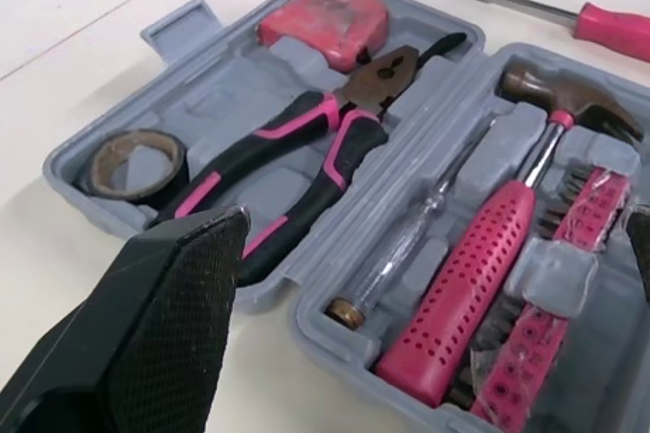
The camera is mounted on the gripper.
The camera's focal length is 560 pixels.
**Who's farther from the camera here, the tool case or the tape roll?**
The tool case.

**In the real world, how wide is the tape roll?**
About 42 mm.

